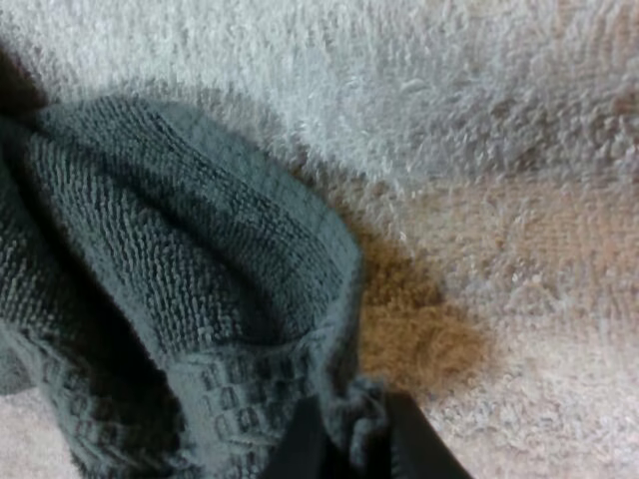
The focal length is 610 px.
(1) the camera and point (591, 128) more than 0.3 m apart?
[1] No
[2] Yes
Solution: 1
